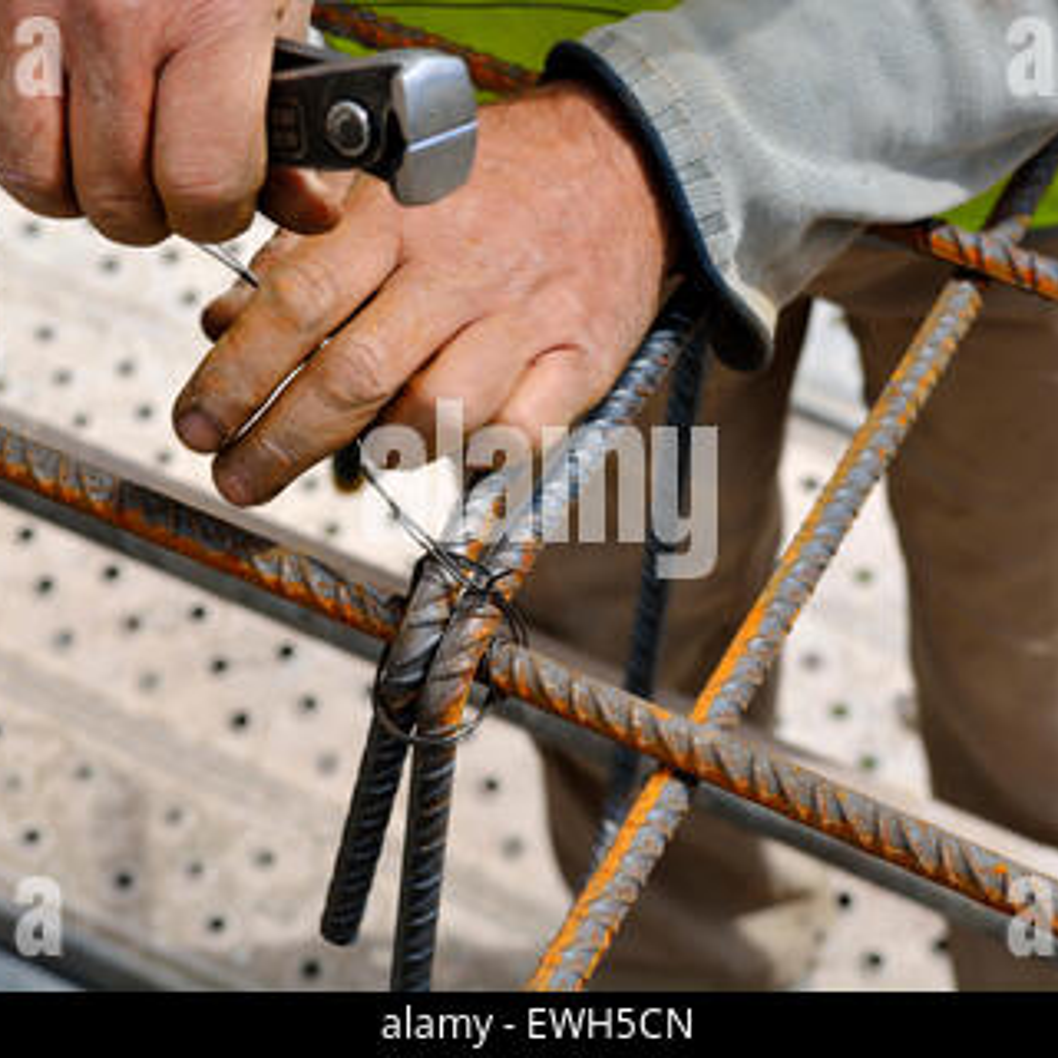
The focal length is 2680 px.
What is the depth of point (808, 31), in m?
0.902
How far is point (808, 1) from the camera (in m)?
0.911
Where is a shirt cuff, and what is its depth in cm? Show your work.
Location: (672, 176)
Endpoints: (603, 31), (765, 365)
Apparent span = sqrt((765 - 603)^2 + (365 - 31)^2) = 371 px
Actual span ≈ 12.0 cm
Depth = focal length * actual span / apparent span = 2680 * 12.0 / 371 = 86.7 cm
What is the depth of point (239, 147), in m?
0.767
